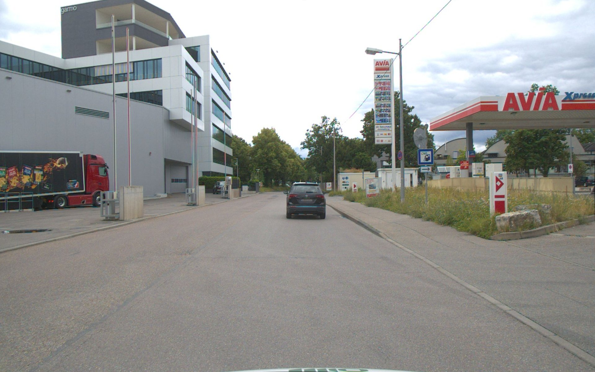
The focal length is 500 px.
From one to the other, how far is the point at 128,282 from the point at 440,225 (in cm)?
1035

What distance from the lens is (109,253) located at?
35.7ft

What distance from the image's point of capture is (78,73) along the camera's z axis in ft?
207

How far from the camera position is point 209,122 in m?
74.6

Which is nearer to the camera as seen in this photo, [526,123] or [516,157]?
[526,123]

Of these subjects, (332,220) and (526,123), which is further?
(526,123)

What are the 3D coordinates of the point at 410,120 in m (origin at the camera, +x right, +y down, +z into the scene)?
(15.25, -8.36, 70.33)

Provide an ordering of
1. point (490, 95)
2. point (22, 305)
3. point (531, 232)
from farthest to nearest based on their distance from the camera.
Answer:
point (490, 95) → point (531, 232) → point (22, 305)

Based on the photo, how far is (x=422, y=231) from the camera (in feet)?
47.7

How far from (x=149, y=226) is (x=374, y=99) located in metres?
22.7

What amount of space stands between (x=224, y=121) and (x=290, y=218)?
35278 millimetres

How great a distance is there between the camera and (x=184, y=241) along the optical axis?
13.4 meters

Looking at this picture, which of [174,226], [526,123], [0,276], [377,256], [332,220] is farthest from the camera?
[526,123]

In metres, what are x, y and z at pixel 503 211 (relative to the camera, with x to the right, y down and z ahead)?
(5.23, 0.72, 12.99)

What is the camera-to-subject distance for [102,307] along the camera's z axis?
20.3 ft

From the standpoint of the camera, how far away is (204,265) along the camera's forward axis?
9.50 metres

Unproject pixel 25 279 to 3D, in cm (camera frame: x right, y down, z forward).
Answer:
(-448, 148, 809)

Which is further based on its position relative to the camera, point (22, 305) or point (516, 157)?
point (516, 157)

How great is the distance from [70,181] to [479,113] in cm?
2823

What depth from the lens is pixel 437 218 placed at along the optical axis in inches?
635

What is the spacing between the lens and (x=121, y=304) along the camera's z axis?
640cm

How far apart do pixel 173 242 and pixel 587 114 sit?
28.3m

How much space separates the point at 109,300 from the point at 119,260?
354 centimetres
